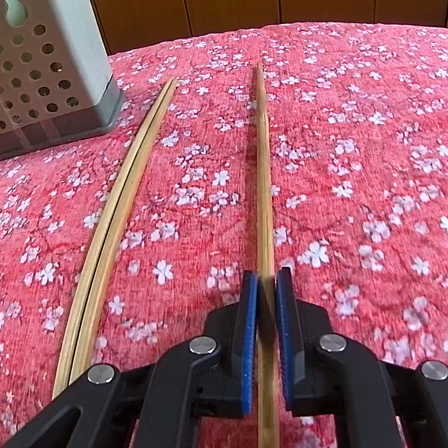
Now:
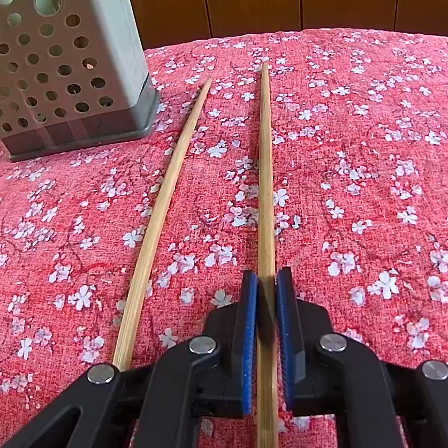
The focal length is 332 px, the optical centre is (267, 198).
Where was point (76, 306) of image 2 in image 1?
[42, 282]
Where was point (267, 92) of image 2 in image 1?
[220, 85]
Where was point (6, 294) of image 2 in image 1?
out of view
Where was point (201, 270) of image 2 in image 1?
[147, 244]
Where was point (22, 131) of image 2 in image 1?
[1, 133]
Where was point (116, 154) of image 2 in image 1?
[83, 149]
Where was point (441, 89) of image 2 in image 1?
[393, 73]
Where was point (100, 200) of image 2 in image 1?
[67, 189]
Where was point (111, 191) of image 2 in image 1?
[76, 181]
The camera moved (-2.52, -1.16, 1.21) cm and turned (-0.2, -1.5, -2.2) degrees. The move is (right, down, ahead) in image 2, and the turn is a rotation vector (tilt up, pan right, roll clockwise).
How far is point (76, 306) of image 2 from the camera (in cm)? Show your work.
Match in image 1: (42, 282)
Lens distortion: too large to triangulate
Depth ≈ 12.7 cm
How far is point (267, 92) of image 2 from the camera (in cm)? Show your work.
Match in image 1: (220, 85)
Lens distortion: too large to triangulate
Depth ≈ 22.1 cm
